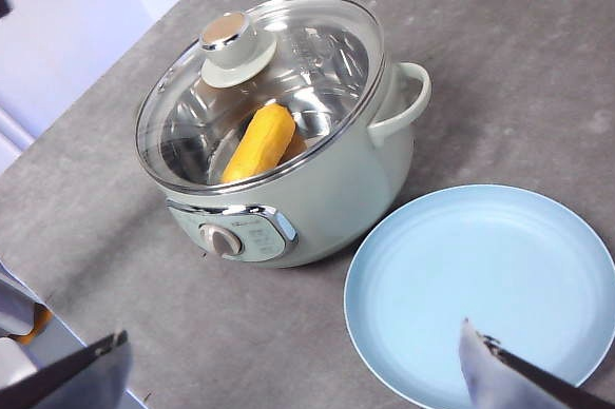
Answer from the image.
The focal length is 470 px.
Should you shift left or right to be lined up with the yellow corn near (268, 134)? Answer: Left
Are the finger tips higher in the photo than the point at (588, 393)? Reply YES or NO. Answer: YES
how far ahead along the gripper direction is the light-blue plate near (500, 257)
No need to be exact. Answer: Approximately 0.25 m
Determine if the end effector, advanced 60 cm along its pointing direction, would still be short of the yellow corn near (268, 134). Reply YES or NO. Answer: NO
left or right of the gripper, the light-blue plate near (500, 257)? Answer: Right
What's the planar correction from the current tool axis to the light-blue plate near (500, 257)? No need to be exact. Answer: 0.17 m right, then 0.07 m down
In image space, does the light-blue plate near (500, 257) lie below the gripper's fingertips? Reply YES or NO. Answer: NO
